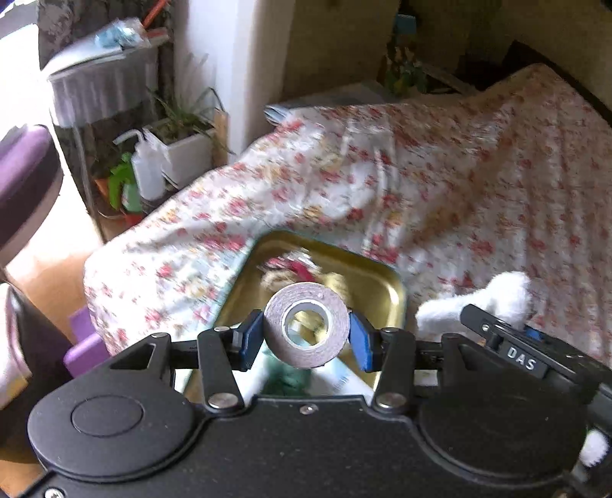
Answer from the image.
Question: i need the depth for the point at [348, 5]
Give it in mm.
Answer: I'd estimate 395 mm.

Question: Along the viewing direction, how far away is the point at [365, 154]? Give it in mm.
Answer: 392 mm.

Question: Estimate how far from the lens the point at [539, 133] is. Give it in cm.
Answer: Roughly 60.0 cm from the viewpoint.

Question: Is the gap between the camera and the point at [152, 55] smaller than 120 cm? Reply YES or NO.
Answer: YES.

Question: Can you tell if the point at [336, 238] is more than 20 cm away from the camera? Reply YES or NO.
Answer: YES.

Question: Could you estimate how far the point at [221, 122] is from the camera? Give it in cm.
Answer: About 51.3 cm from the camera.

